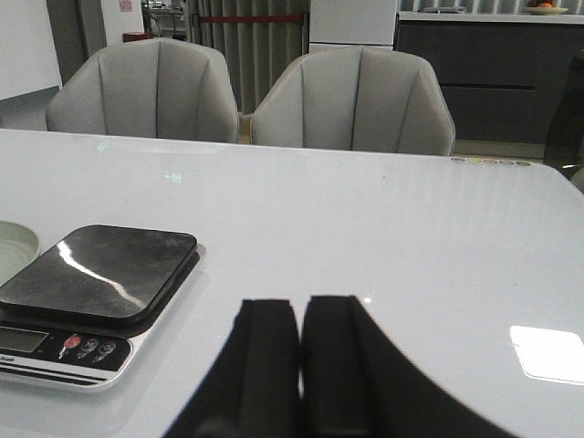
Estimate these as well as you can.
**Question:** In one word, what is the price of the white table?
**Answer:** Unknown

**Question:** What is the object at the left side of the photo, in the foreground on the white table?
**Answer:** It is a digital scale with a black weighing platform.

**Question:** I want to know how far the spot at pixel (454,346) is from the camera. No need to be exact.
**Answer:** 0.38 metres.

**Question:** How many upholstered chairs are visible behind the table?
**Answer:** There are two upholstered chairs visible behind the table.

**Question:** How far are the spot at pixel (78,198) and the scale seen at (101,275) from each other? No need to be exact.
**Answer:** 0.29 metres.

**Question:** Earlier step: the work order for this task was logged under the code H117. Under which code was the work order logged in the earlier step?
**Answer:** The work order was logged under the code H117.

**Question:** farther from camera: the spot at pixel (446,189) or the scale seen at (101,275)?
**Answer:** The spot at pixel (446,189).

